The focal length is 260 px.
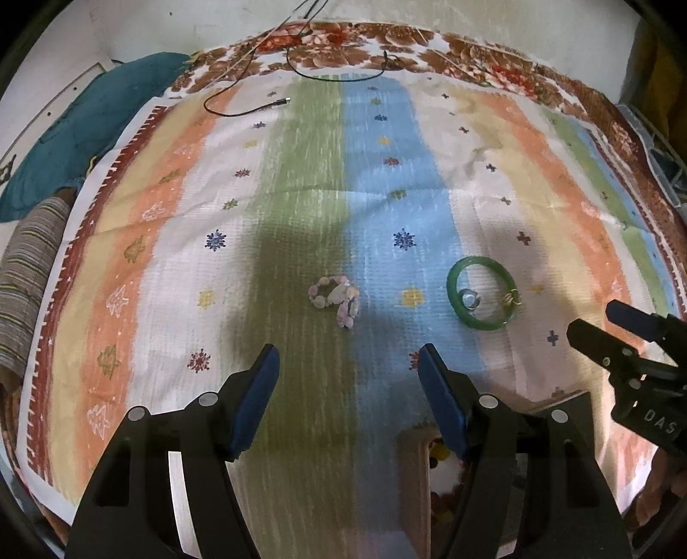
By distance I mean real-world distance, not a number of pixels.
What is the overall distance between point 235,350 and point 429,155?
0.319 m

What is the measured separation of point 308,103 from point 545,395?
20.38 inches

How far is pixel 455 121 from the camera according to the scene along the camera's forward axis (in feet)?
1.177

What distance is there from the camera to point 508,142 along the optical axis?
13.12 inches

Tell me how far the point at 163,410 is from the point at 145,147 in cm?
47.8

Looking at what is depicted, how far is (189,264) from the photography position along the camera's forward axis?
9.04 inches

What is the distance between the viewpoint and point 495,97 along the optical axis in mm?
433

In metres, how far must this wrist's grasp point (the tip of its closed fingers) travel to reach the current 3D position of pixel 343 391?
0.072

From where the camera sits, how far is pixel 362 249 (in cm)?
24.5

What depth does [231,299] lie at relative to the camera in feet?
0.710

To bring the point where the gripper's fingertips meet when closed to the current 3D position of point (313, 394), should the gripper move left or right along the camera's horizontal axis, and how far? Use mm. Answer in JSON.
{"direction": "left", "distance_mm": 25}

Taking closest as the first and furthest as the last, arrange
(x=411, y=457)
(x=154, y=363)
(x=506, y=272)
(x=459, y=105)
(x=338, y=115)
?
(x=411, y=457) < (x=154, y=363) < (x=506, y=272) < (x=338, y=115) < (x=459, y=105)

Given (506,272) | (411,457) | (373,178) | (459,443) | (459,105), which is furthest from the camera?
(459,105)

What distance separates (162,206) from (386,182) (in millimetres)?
289

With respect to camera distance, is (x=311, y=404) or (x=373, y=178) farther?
(x=373, y=178)

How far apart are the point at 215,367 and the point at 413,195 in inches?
10.20

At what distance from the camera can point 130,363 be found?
18.3 cm

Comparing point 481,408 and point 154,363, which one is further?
point 154,363

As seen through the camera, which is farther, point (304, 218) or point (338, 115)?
point (338, 115)

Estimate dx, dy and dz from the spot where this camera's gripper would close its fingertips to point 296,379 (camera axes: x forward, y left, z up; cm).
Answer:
(5.9, 3.9, -3.8)

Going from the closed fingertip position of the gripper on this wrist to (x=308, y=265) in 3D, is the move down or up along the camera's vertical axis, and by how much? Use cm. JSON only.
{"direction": "up", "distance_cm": 5.1}

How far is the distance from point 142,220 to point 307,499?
0.363 m

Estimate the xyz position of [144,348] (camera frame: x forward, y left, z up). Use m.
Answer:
(0.192, 0.195, -0.062)

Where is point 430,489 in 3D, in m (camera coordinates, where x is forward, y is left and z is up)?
(0.147, -0.062, -0.155)

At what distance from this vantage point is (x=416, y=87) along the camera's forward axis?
1.350 ft

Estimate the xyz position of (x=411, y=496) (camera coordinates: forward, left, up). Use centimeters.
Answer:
(14.6, -4.8, -15.9)

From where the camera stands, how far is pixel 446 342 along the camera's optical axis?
20.7 centimetres
